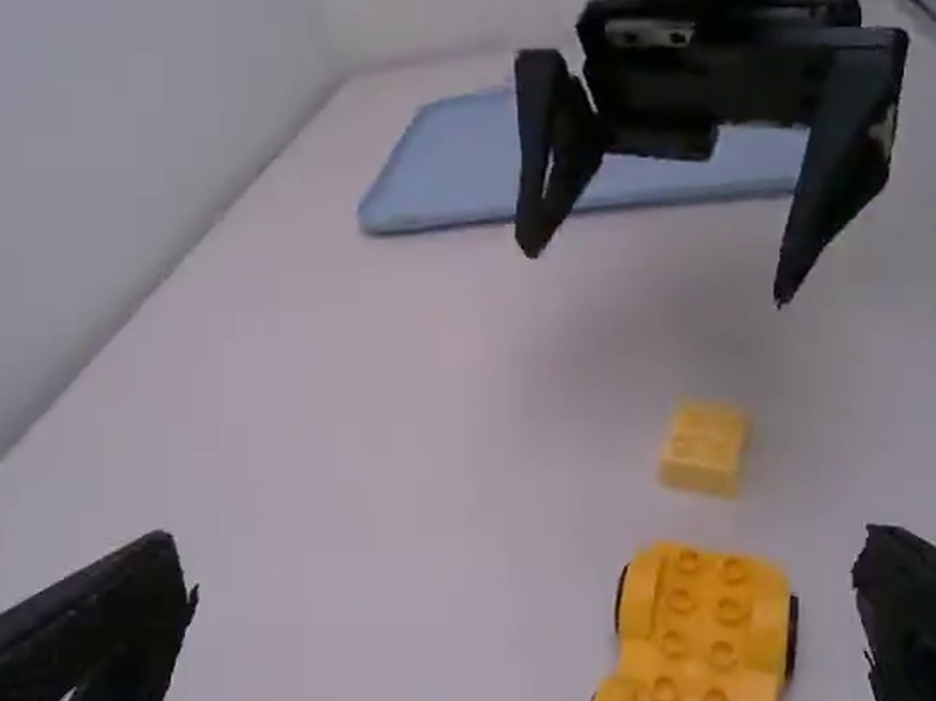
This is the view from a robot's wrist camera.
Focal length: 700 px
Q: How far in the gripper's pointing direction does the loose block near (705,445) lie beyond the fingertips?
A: 182 millimeters
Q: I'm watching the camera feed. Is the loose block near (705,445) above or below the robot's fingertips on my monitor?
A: above
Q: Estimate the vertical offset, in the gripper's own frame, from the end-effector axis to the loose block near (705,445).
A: 115 millimeters down
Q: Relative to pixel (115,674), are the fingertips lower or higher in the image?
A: higher
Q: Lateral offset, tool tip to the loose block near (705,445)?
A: 82 millimeters right
